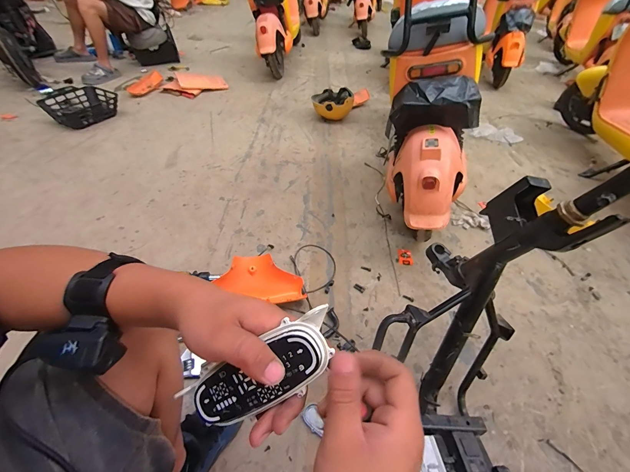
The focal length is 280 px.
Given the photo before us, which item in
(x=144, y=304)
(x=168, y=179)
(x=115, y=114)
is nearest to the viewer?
(x=144, y=304)

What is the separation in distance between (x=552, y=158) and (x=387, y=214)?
1.244 metres

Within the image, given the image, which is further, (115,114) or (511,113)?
(511,113)

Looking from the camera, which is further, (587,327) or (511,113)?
(511,113)

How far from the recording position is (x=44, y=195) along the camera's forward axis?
1.107 metres

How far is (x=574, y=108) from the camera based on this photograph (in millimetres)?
2024

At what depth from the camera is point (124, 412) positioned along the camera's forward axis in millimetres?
309

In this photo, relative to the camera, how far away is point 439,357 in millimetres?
646

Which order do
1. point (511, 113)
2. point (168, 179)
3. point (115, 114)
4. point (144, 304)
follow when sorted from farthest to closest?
point (511, 113) > point (115, 114) > point (168, 179) > point (144, 304)

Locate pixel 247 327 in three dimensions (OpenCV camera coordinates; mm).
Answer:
(-54, 73, 225)

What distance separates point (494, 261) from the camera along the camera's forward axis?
0.542 meters

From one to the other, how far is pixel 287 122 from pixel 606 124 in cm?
184.5

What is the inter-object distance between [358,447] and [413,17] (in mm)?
990

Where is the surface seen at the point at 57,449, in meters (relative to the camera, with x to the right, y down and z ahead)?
(-0.259, 0.215, 0.283)

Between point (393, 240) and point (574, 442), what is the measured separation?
2.411 ft

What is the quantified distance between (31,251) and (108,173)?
1203mm

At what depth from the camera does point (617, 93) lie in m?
1.551

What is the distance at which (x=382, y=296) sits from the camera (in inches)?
37.19

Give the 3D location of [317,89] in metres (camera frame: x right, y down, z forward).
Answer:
(0.023, -1.142, 2.200)

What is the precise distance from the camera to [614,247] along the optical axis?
122.3 centimetres

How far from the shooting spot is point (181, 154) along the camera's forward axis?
4.667ft

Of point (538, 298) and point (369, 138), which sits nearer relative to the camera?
point (538, 298)

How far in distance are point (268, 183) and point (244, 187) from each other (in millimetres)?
112
